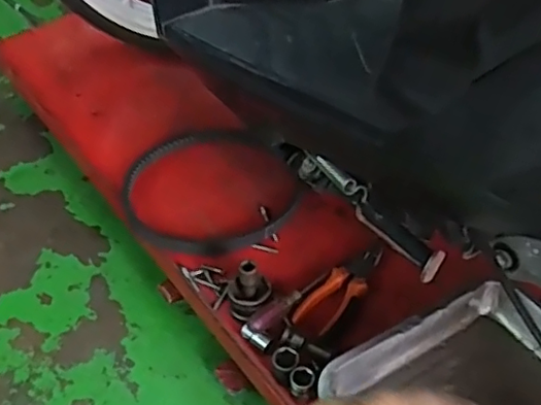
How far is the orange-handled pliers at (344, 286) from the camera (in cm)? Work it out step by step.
Edge pixels: (378, 245), (302, 331)
Real span across the view ≈ 14.3 cm
Span in pixels = √((378 - 302)² + (331 - 245)²) = 115 px
Focal length ≈ 630 px
Distance from the camera = focal length × real span / span in pixels = 630 × 14.3 / 115 = 78.3 cm
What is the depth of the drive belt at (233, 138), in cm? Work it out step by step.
Edge pixels: (120, 191), (304, 190)
Real span across the view ≈ 27.2 cm
Span in pixels = √((304 - 120)² + (191 - 190)²) = 184 px
Distance from the camera = focal length × real span / span in pixels = 630 × 27.2 / 184 = 93.1 cm
